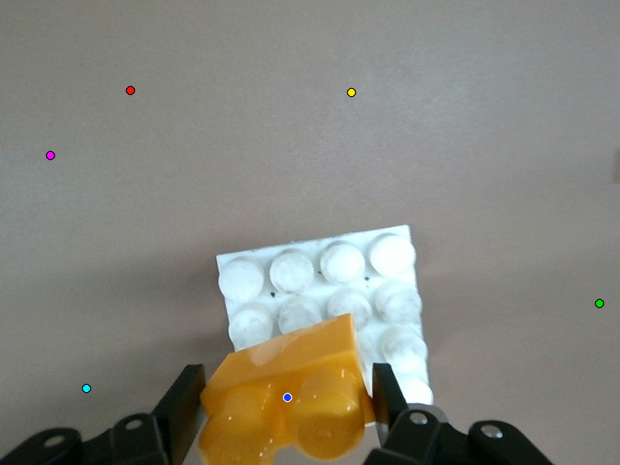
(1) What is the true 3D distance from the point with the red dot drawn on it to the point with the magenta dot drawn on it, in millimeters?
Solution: 66 millimetres
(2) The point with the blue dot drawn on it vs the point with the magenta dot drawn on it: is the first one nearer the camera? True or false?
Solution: true
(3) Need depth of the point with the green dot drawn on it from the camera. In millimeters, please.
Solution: 256 millimetres
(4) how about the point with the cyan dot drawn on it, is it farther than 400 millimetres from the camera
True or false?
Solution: false
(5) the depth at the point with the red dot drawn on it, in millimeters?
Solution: 232 millimetres
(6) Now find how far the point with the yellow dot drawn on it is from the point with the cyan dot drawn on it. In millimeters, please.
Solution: 265 millimetres
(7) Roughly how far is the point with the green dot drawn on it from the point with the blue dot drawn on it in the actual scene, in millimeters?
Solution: 238 millimetres
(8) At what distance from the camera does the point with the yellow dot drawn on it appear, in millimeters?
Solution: 234 millimetres
